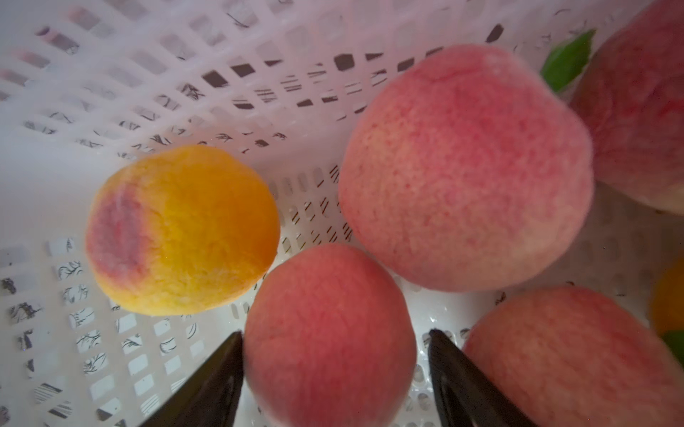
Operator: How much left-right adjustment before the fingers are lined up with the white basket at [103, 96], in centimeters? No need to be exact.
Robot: For the white basket at [103, 96]: 8 cm to the left.
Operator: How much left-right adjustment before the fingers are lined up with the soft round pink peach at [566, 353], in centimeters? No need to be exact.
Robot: For the soft round pink peach at [566, 353]: 6 cm to the right.
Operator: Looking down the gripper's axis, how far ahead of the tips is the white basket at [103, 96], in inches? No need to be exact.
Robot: The white basket at [103, 96]: 1 in.
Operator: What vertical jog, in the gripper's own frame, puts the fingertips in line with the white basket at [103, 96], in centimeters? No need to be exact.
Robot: The TCP, moving up or down in the end effector's frame to center on the white basket at [103, 96], needs to go 8 cm up.
